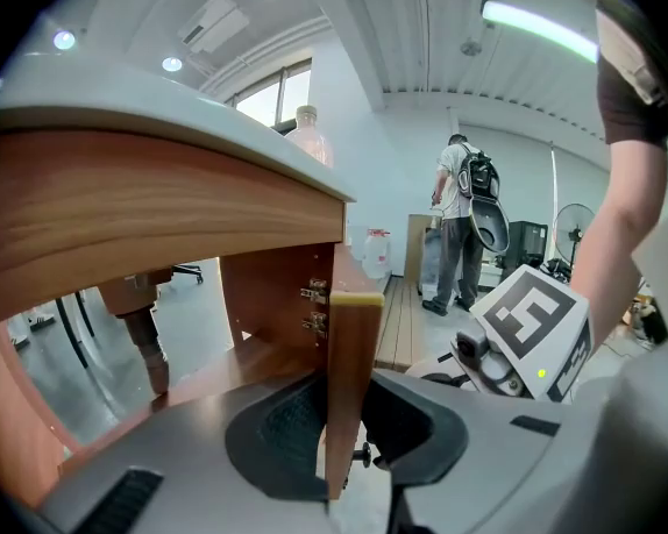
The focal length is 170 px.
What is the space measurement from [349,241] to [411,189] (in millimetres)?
1273

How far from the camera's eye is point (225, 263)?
0.449 m

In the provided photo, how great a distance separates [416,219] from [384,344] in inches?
81.00

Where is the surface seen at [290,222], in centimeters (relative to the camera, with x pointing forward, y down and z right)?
(18.0, -4.6, -4.5)

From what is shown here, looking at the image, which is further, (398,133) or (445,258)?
(398,133)

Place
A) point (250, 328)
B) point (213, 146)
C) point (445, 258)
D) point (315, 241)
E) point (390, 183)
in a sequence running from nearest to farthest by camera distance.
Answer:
point (213, 146) → point (315, 241) → point (250, 328) → point (445, 258) → point (390, 183)

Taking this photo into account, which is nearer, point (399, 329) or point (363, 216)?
point (399, 329)

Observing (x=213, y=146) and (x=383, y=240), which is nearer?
(x=213, y=146)

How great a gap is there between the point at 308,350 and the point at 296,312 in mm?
96

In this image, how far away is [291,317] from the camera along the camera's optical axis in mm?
381

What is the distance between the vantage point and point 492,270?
2.044 m

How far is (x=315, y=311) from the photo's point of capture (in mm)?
348

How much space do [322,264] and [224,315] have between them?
895 mm

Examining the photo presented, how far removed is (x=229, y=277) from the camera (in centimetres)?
45.2

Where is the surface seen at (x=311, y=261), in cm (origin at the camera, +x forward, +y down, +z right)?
(33.5, -1.1, -4.3)

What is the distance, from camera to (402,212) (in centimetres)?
244.1

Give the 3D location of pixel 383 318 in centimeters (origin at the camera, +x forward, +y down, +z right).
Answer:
(120.9, 36.9, 35.8)

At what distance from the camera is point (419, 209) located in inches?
92.47

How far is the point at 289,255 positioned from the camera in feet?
1.167

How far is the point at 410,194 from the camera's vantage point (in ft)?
7.740

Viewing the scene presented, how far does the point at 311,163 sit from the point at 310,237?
87mm

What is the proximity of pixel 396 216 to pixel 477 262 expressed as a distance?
1351mm

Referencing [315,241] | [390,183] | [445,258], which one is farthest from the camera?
[390,183]
